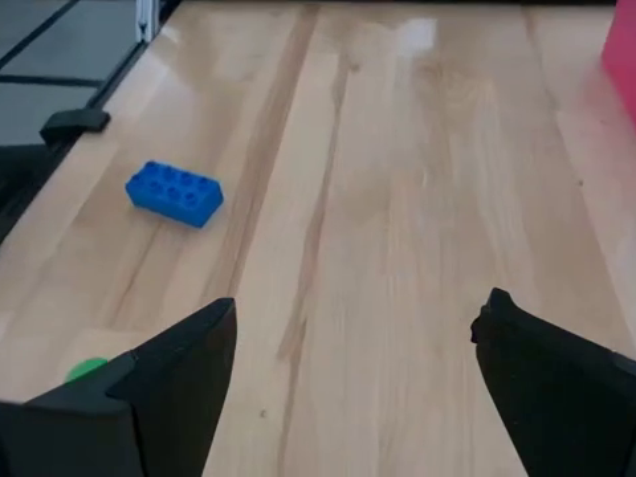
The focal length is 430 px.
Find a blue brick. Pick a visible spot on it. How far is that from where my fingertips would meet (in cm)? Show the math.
Where the fingertips would meet: at (353, 314), depth ≈ 10.9 cm
Blue brick: at (168, 191), depth ≈ 29.9 cm
Forward = object depth - fingertip depth = 29.9 - 10.9 = 19.0 cm
Right of the fingertips ≈ -11.0 cm
Down from the fingertips ≈ -5.3 cm
Total distance = √(forward² + right² + down²) = √(19.0² + (-11.0)² + (-5.3)²) = 22.6 cm
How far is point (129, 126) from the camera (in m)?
0.38
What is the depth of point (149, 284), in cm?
27.4
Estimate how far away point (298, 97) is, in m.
0.40
